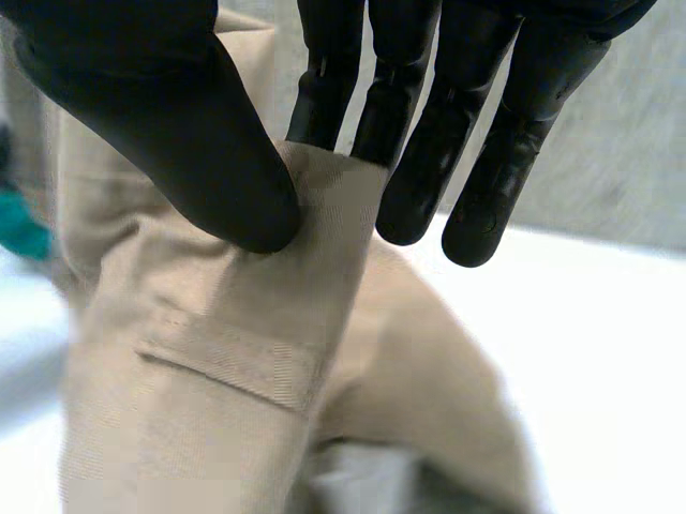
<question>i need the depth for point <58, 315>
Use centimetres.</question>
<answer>Approximately 39.8 centimetres.</answer>
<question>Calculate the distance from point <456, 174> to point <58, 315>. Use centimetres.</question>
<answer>They're about 58.2 centimetres apart.</answer>
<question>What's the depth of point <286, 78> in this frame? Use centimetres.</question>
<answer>Point <286, 78> sits about 78.6 centimetres away.</answer>
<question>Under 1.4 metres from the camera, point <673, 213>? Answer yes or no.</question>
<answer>yes</answer>
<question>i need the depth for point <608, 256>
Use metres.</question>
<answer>It's roughly 0.576 metres from the lens.</answer>
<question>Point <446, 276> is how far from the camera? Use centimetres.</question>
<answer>Estimated at 49.4 centimetres.</answer>
